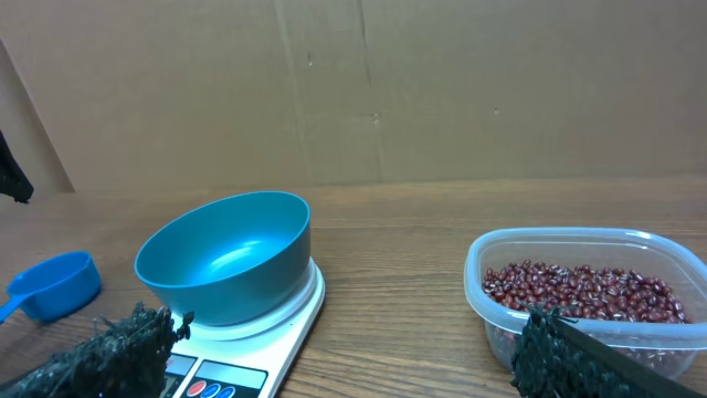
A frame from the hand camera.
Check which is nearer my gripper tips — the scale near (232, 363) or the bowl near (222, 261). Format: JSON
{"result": "scale"}
